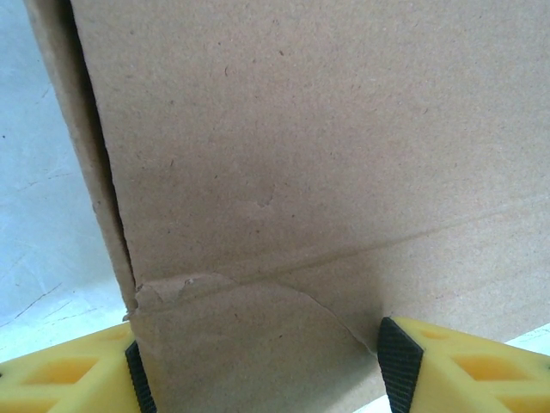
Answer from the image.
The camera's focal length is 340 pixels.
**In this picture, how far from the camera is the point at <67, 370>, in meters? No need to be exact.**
0.07 meters

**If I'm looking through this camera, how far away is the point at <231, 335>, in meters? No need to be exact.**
0.08 meters

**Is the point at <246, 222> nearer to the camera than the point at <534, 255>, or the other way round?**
the point at <246, 222>

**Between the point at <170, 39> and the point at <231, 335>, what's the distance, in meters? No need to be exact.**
0.06 meters

